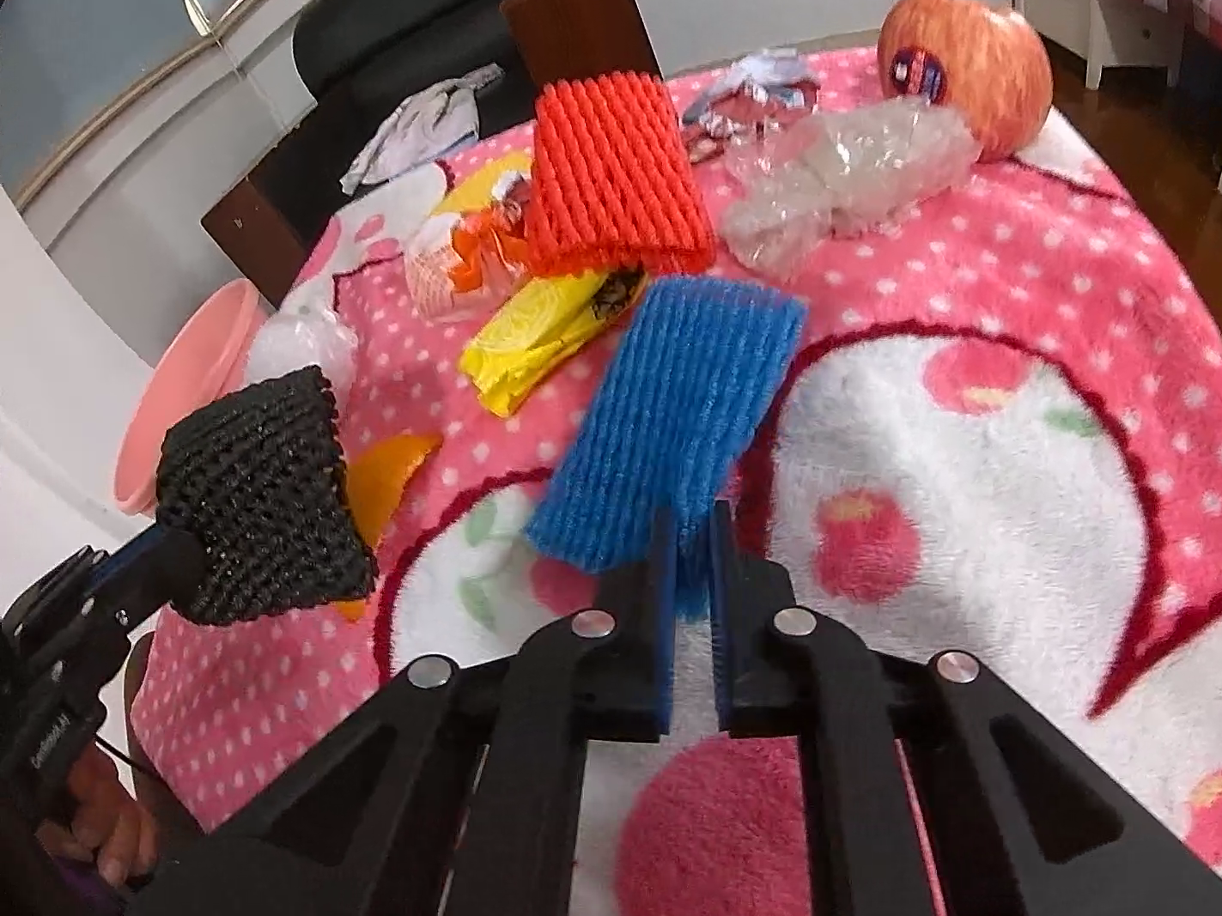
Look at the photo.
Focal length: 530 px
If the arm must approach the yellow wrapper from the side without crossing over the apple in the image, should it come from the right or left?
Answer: left
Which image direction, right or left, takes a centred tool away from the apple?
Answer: left
